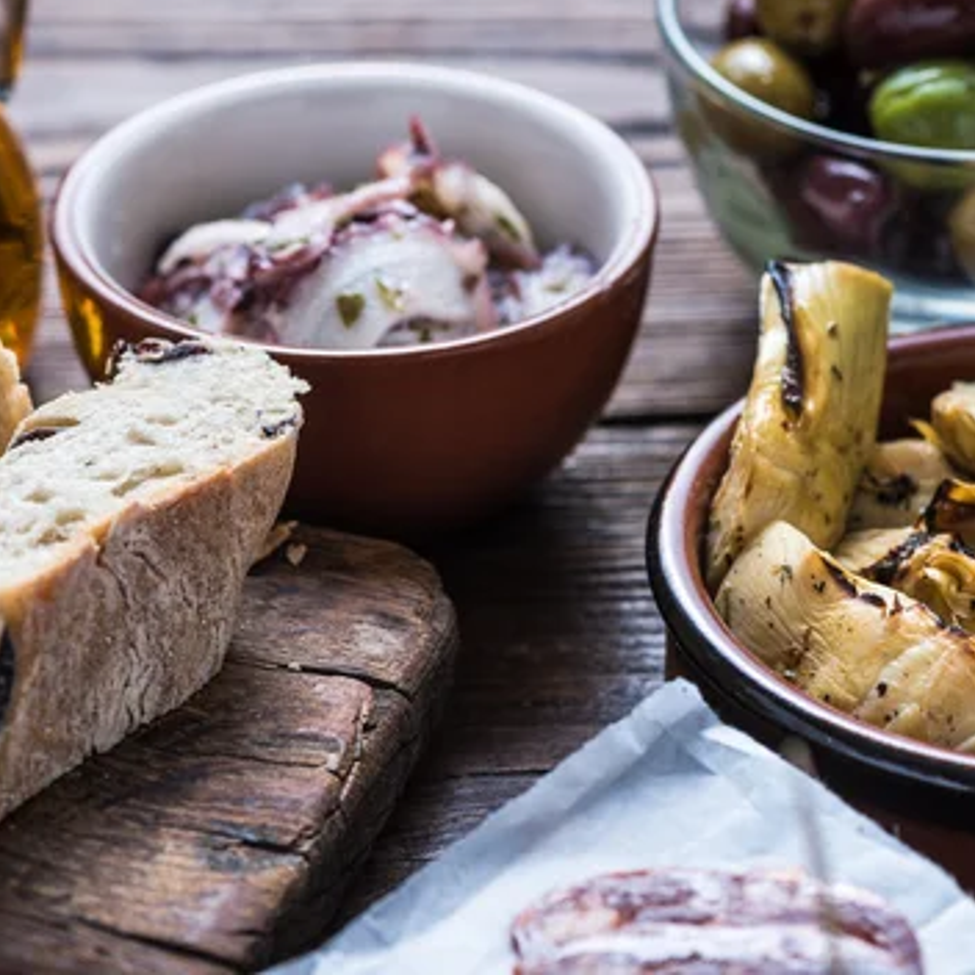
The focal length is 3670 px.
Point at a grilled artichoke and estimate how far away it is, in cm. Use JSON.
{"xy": [871, 649], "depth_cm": 54.1}
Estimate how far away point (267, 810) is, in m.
0.541
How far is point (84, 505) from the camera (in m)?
0.544
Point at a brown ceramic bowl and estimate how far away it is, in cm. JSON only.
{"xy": [411, 391], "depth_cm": 60.2}
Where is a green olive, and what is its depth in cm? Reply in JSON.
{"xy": [945, 106], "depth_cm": 64.3}
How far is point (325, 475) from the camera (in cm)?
61.2
